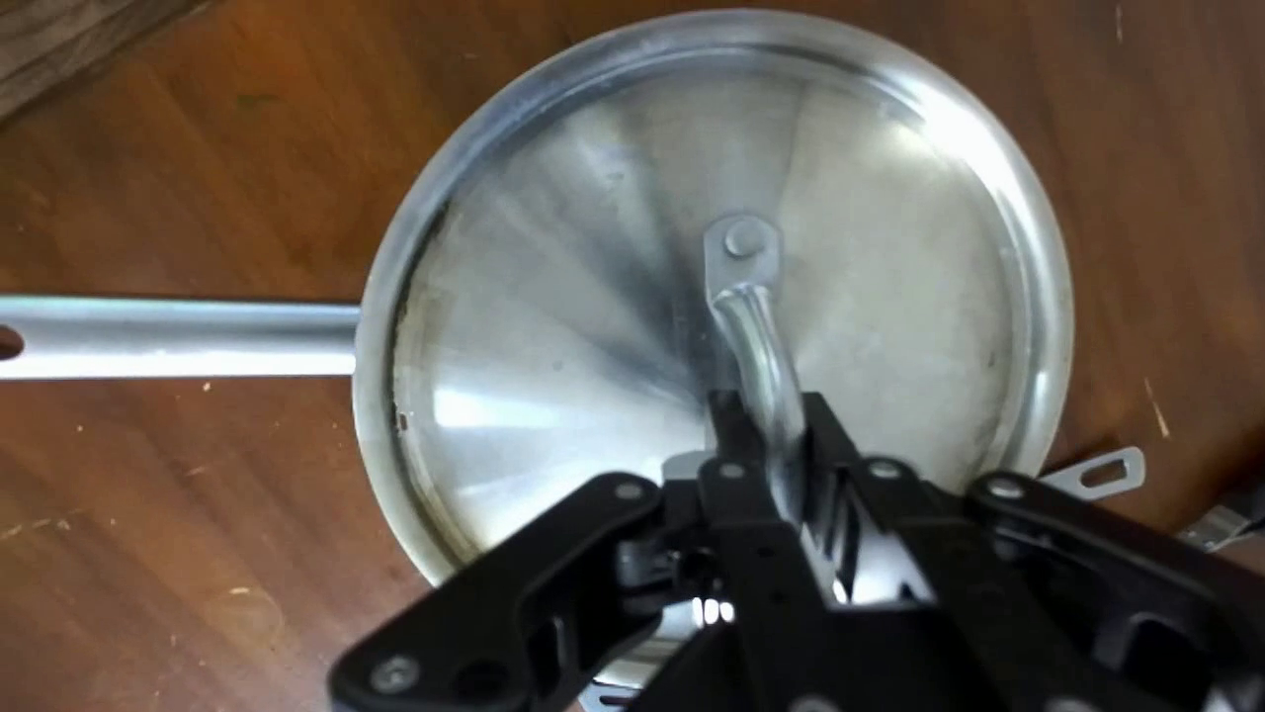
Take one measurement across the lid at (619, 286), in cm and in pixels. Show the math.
Actual size ≈ 17.3 cm
Edge pixels: (358, 333), (1051, 211)
Size in the image = √((1051 - 358)² + (333 - 211)²) = 704 px
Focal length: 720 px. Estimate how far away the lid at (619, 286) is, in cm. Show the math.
Depth = focal length × actual size / size in the image = 720 × 17.3 / 704 = 17.7 cm
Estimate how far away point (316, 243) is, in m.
0.299
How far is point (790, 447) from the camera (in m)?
0.152
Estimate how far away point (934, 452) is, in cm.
19.7
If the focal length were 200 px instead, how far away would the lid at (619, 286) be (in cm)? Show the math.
Depth = focal length × actual size / size in the image = 200 × 17.3 / 704 = 4.9 cm
